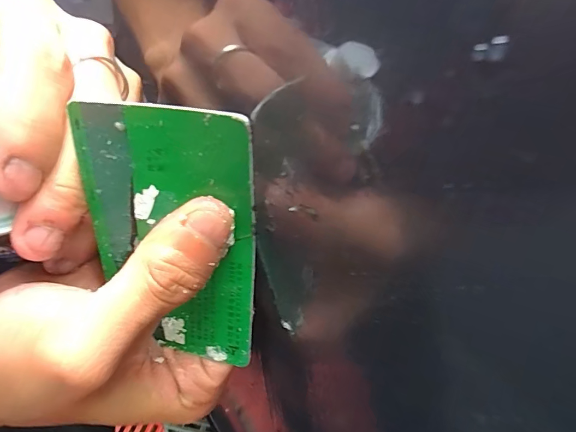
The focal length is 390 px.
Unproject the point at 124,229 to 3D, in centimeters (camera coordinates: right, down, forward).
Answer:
(-5.2, 0.4, 12.4)

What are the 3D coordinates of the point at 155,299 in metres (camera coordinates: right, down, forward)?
(-0.036, 0.023, 0.105)

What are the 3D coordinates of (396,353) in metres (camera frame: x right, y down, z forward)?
(0.111, 0.141, 0.400)

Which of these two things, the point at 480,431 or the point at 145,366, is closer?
the point at 145,366

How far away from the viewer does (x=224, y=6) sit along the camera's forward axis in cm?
16.7

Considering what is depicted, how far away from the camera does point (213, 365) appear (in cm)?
13.5

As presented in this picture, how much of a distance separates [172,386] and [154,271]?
0.165ft

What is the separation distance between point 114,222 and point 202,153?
41mm

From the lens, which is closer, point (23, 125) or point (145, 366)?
point (23, 125)

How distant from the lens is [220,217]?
10.9cm

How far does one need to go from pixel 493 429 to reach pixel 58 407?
36.6cm

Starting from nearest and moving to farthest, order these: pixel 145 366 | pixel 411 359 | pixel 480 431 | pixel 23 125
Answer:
pixel 23 125 → pixel 145 366 → pixel 480 431 → pixel 411 359

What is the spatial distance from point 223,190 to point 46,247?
0.183 ft

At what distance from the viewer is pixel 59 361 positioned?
0.097 m

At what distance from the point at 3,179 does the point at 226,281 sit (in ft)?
0.220

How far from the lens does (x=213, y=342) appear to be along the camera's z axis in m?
0.132

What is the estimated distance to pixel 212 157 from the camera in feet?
0.349

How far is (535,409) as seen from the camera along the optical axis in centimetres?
34.0

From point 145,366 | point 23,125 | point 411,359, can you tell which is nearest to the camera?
point 23,125

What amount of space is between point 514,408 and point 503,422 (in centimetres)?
1.6

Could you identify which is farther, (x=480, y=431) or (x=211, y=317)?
(x=480, y=431)

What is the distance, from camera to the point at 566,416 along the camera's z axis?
1.077ft

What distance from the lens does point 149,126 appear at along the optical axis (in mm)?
106
